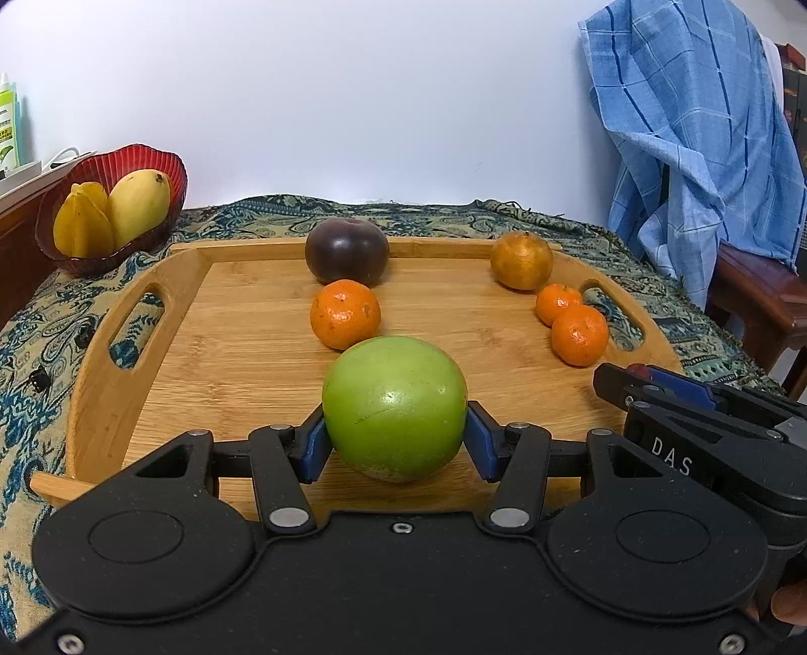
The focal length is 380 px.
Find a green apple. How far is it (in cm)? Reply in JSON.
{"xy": [393, 394], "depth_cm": 11.6}
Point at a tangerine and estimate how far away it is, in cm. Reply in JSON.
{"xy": [346, 312], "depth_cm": 21.0}
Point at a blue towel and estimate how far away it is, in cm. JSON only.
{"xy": [682, 94], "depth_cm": 41.9}
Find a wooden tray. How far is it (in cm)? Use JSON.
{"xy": [233, 360], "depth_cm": 21.2}
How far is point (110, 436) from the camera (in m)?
0.142
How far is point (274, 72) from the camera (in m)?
0.472
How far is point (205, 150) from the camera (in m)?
0.516
